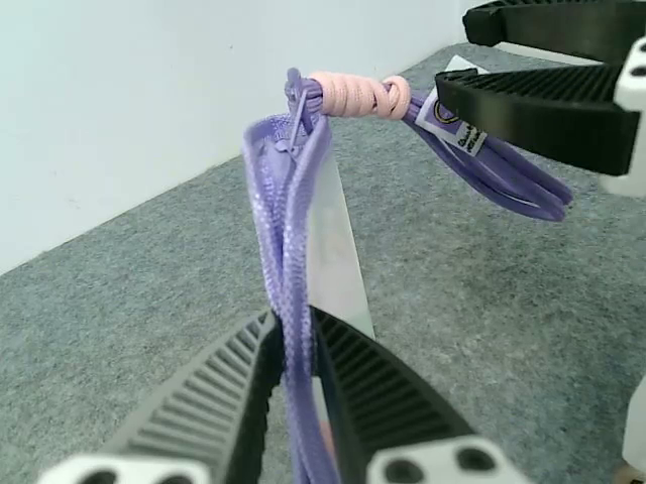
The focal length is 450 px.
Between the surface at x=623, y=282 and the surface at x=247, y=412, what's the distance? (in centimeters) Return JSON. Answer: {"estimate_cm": 36.1}
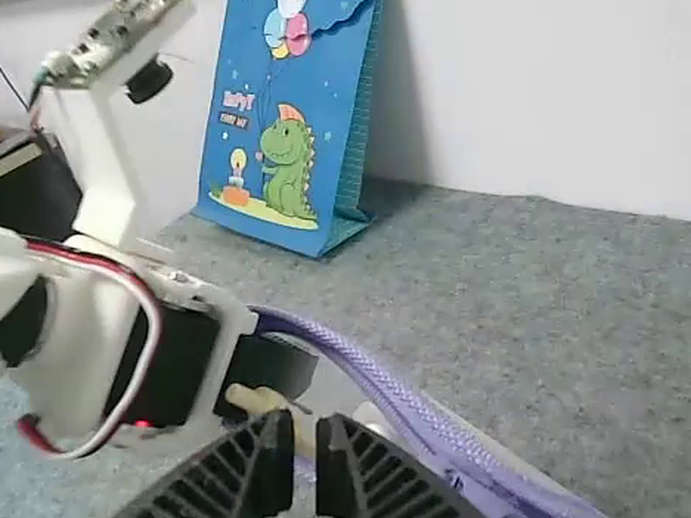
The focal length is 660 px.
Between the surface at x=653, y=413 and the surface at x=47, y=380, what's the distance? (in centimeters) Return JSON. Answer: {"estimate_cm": 31.0}
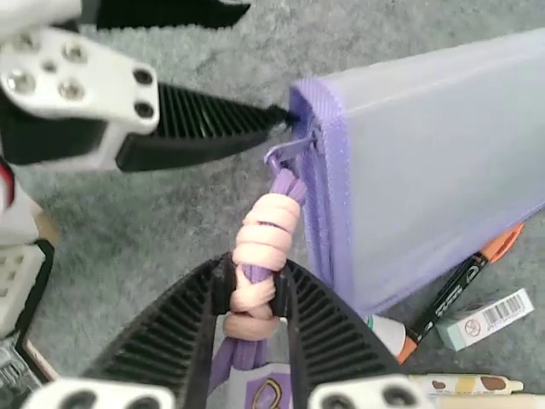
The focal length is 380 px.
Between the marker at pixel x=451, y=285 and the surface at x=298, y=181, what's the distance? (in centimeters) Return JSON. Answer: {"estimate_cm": 17.3}
